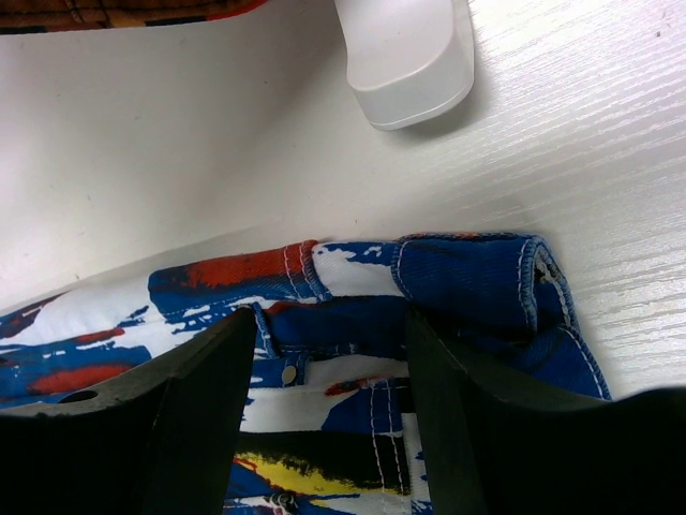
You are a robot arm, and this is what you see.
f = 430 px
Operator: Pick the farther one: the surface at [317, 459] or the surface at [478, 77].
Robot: The surface at [317, 459]
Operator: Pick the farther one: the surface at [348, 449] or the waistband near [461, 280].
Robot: The surface at [348, 449]
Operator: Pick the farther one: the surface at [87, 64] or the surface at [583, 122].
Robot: The surface at [87, 64]
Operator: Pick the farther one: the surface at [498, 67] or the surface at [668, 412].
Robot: The surface at [498, 67]
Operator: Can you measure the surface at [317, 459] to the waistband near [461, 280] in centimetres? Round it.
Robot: 9 cm
